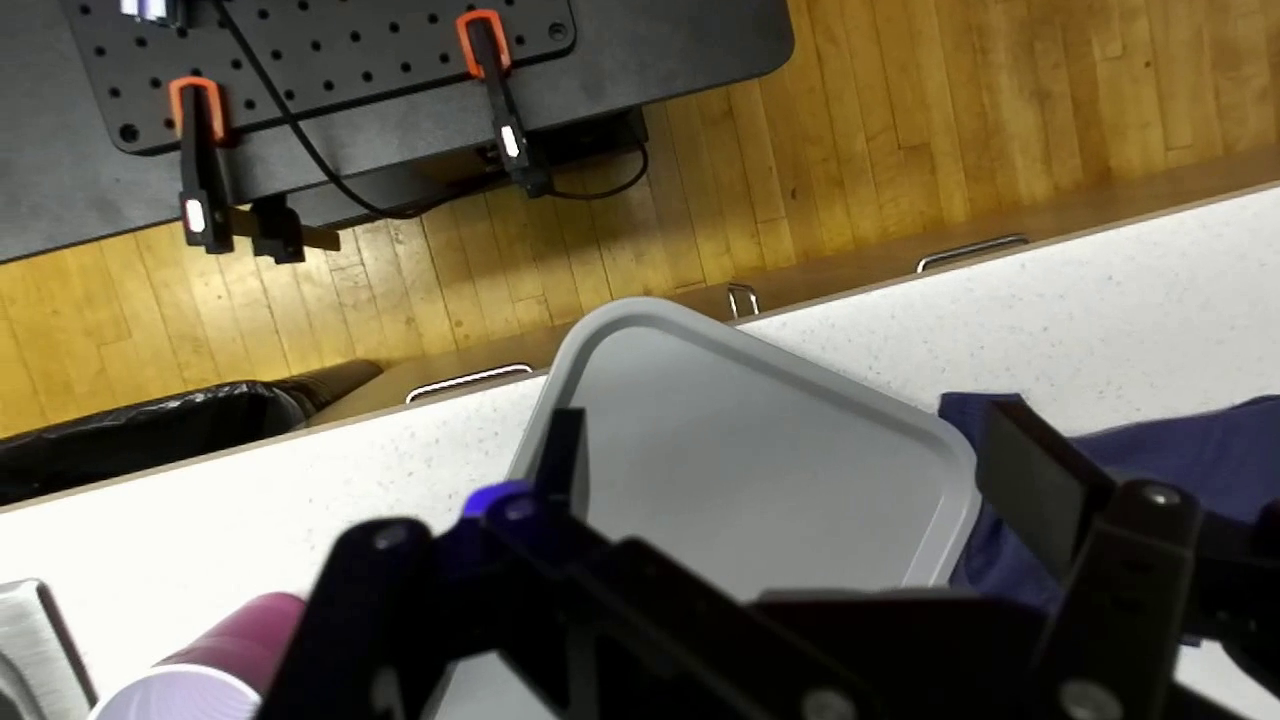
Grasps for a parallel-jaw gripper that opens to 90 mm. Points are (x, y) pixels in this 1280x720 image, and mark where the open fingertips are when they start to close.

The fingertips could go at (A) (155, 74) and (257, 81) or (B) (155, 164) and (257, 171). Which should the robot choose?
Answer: B

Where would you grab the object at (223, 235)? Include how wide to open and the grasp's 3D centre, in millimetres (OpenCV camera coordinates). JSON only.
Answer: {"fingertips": [[175, 165], [232, 164]], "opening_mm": 34, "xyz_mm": [-280, -118, 463]}

